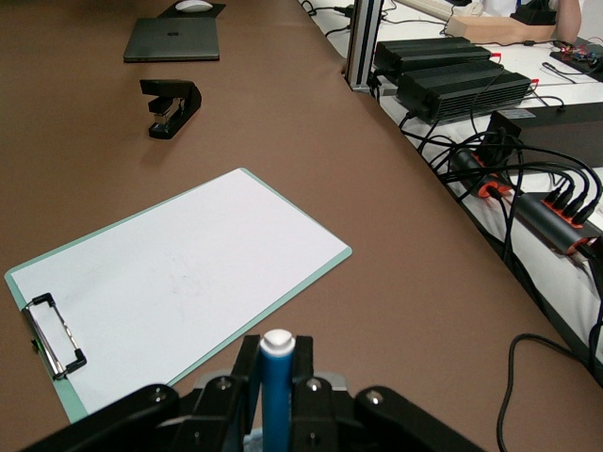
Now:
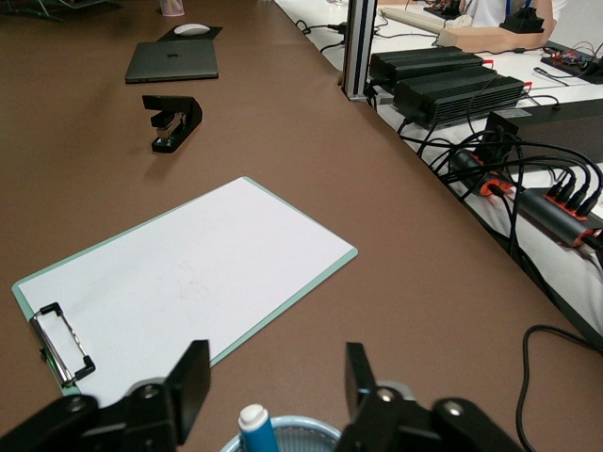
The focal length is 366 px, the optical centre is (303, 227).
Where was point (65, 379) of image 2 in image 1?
[56, 371]
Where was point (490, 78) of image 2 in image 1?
[496, 74]
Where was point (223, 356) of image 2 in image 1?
[213, 354]
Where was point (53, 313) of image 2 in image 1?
[45, 303]
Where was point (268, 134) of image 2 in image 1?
[268, 123]
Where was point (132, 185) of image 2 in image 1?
[128, 173]
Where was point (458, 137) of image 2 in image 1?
[460, 134]
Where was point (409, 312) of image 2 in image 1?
[399, 315]
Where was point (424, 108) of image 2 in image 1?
[427, 103]
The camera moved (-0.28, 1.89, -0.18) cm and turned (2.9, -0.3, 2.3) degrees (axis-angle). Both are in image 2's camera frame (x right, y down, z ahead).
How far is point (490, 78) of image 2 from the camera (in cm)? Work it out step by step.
Same point in image 1: (496, 74)
Lens distortion: small
With the camera's turn undone = (496, 74) rotated by (-2.9, 0.3, -2.3) degrees = (489, 87)
Parallax in y = 87 - 78 = 9 px, too small to triangulate
Depth ~ 76.1 cm
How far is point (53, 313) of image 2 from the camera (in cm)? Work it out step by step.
Same point in image 1: (45, 303)
Lens distortion: small
With the camera's turn undone = (45, 303) rotated by (-2.9, 0.3, -2.3) degrees = (48, 333)
Parallax in y = 333 - 313 = 20 px
Pixels from centre = 333 - 227 = 106 px
Depth = (focal length * move down - pixels from centre * move ahead) / parallax = (366 * 1.89 - 106 * (-0.18)) / 20 = (691.74 - (-19.08)) / 20 = 710.82 / 20 = 35.5 cm
